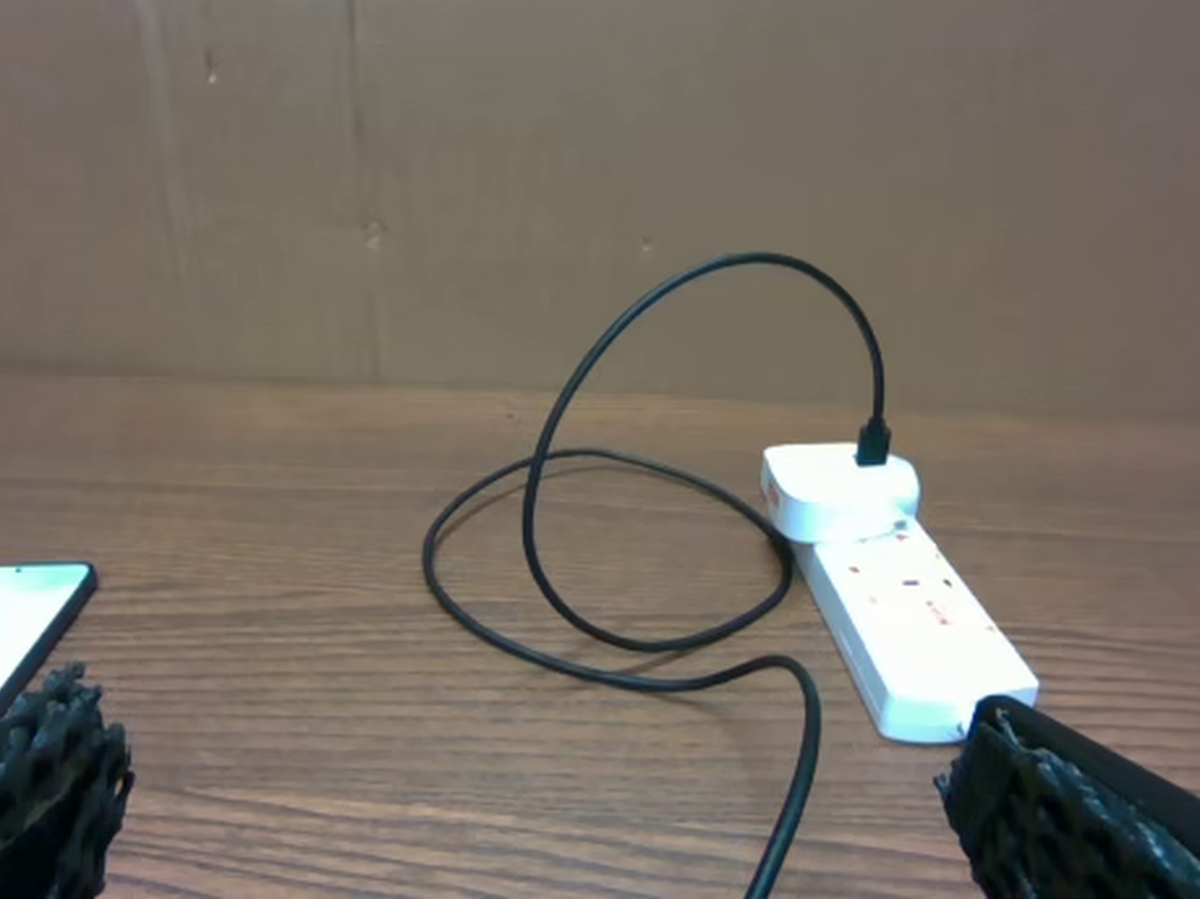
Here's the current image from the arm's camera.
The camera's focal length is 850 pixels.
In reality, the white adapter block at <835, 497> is 4.5 cm wide.
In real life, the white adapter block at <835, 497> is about 7.1 cm long.
